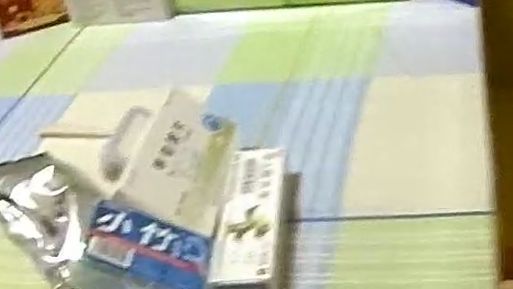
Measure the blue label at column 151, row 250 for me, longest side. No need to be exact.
75 millimetres

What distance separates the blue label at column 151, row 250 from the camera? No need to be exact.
404 millimetres

